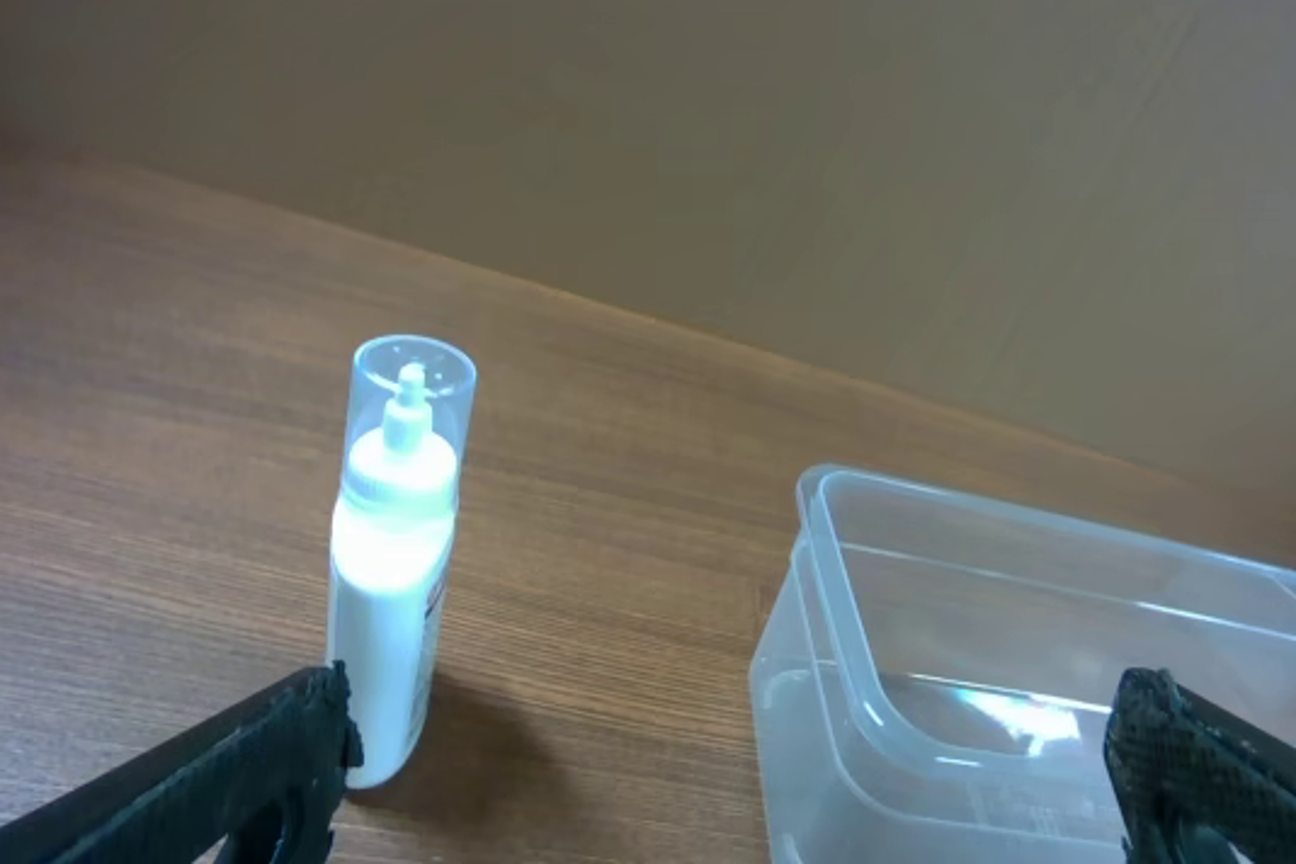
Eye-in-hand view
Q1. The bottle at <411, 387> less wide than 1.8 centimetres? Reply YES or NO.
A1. NO

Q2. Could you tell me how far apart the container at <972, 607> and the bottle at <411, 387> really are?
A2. 25.2 centimetres

